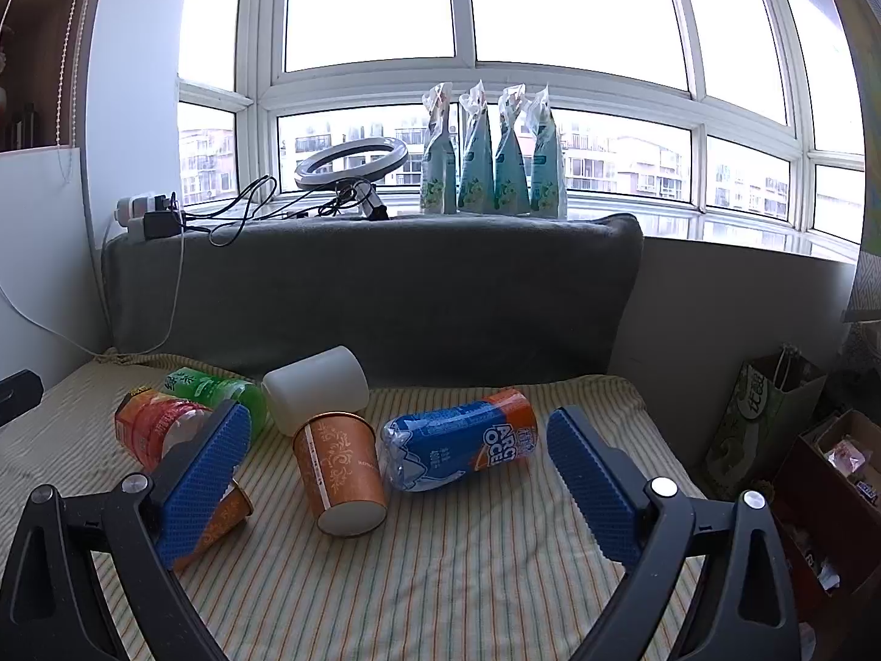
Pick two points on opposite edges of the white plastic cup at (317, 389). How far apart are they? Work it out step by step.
True size ≈ 10.1 cm
Endpoints: (269, 409), (363, 371)
Apparent size = √((363 − 269)² + (409 − 371)²) = 101 px
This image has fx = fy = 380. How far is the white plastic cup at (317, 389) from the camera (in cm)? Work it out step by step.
Distance from the camera = focal length × true size / apparent size = 380 × 10.1 / 101 = 38.0 cm
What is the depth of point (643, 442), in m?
0.292
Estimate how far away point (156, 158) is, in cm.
66.7
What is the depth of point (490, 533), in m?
0.235
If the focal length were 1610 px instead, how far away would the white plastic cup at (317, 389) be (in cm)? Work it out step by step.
Distance from the camera = focal length × true size / apparent size = 1610 × 10.1 / 101 = 161.0 cm
